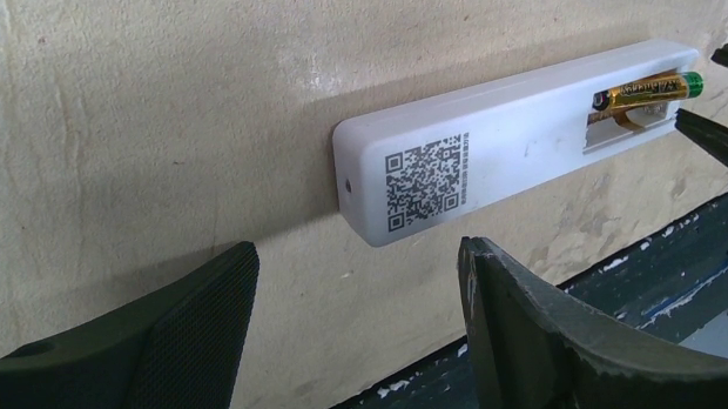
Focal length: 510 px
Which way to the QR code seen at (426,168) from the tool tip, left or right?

right

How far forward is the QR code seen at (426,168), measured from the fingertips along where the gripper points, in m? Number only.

0.015

